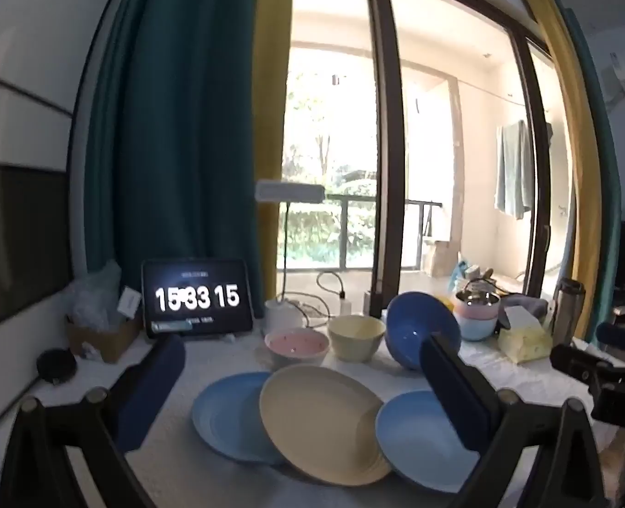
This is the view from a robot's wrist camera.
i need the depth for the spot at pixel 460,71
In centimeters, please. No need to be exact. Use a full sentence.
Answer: Measured from the camera, the spot at pixel 460,71 is 193 cm away.
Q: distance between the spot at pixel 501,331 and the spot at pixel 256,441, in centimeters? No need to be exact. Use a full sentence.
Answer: The 3D distance between the spot at pixel 501,331 and the spot at pixel 256,441 comes to 53 cm.
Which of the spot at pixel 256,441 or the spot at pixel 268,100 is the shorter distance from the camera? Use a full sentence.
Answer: Between the spot at pixel 268,100 and the spot at pixel 256,441, the nearer to the camera turns out to be the spot at pixel 256,441.
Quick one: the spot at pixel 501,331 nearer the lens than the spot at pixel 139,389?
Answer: No.
